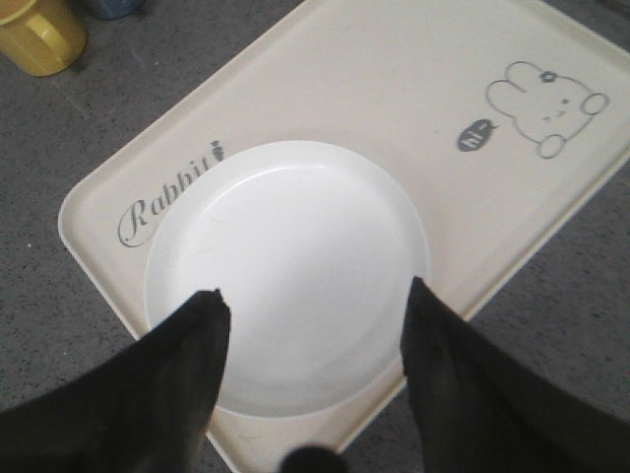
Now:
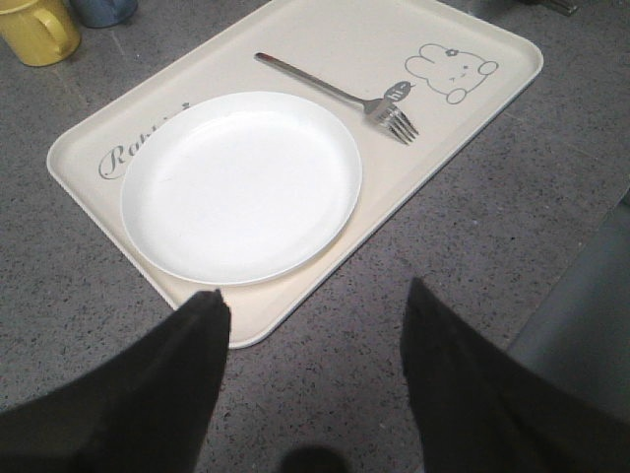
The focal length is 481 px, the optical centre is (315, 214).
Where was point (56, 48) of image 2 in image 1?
[58, 59]
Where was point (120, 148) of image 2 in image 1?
[141, 203]
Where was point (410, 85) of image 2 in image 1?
[493, 125]
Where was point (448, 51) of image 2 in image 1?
[543, 75]
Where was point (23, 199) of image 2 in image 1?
[36, 266]
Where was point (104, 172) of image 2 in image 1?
[124, 237]
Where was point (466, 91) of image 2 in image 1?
[564, 138]
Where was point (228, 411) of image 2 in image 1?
out of view
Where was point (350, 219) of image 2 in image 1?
hidden
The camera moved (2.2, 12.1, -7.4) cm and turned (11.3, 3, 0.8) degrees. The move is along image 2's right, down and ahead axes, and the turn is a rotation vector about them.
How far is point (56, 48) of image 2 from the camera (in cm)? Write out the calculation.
Match in image 1: (58, 59)
Lens distortion: small
Corrected for the turn = (58, 59) rotated by (-11.3, -3, -0.8) degrees = (35, 159)
Shift in y = 159 − 48 = 111 px
Pixels from centre = 159 − 214 = -55 px
Depth = (focal length × move down − pixels from centre × move ahead) ÷ shift = (481 × 12.1 − (-55) × (-7.4)) ÷ 111 = (5820.1 − 407) ÷ 111 = 5413.1 ÷ 111 = 48.8 cm
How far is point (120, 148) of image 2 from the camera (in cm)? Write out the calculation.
Match in image 1: (141, 203)
Lens distortion: small
Corrected for the turn = (141, 203) rotated by (-11.3, -3, -0.8) degrees = (109, 302)
Shift in y = 302 − 148 = 154 px
Pixels from centre = 302 − 214 = 88 px
Depth = (focal length × move down − pixels from centre × move ahead) ÷ shift = (481 × 12.1 − 88 × (-7.4)) ÷ 154 = (5820.1 − (-651.2)) ÷ 154 = 6471.3 ÷ 154 = 42.0 cm
